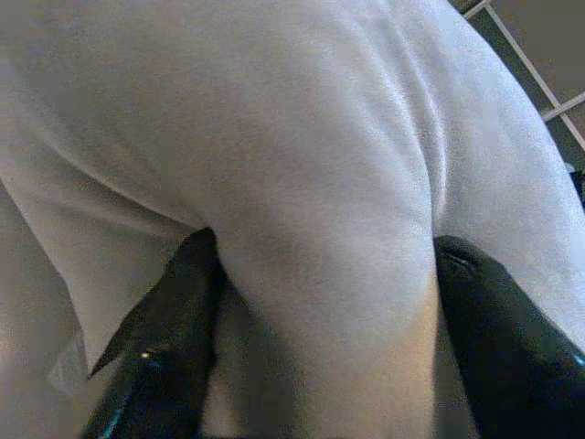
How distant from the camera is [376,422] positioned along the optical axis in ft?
0.228

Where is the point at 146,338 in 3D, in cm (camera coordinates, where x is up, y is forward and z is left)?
(-2.0, 6.2, 2.5)

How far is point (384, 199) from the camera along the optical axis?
0.073 meters

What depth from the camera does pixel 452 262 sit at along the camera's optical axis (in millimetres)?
84

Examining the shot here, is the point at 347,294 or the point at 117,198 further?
the point at 117,198

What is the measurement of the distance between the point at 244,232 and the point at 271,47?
0.035 metres

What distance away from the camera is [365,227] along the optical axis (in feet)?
0.229

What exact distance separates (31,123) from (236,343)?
73 millimetres

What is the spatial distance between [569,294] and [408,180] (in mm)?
62

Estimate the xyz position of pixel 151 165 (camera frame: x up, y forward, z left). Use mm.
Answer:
(12, 80, 31)

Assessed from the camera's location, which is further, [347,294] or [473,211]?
[473,211]

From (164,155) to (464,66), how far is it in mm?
88

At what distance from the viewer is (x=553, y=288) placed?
101 millimetres

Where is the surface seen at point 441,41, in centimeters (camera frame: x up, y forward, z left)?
(5.1, 10.5, -4.1)

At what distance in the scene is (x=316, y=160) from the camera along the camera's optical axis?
0.225 feet

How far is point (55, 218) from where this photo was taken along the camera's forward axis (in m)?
0.107

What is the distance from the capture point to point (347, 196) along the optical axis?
7.0 centimetres

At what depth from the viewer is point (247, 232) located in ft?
0.236

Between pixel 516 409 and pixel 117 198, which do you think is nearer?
pixel 516 409

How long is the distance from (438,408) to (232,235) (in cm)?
5.5

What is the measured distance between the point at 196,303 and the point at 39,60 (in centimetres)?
6.3
